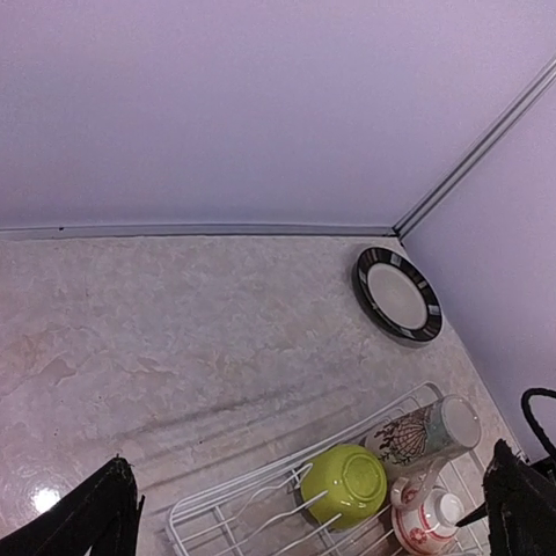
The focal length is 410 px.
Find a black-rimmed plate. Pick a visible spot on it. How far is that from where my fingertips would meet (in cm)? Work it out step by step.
Where the fingertips would meet: pixel (309, 481), depth ~ 9.4 cm
Black-rimmed plate: pixel (394, 294), depth ~ 82.8 cm
Forward = object depth - fingertip depth = 82.8 - 9.4 = 73.4 cm
Right of the fingertips ~ 18.3 cm
Down from the fingertips ~ -1.8 cm
Total distance = sqrt(forward**2 + right**2 + down**2) = sqrt(73.4**2 + 18.3**2 + (-1.8)**2) = 75.7 cm
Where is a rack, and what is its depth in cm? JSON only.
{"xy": [253, 514], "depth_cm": 41.4}
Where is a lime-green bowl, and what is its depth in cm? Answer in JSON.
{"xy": [348, 472], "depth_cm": 43.3}
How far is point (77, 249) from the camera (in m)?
0.497
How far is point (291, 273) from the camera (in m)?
0.697
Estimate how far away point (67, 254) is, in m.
0.485
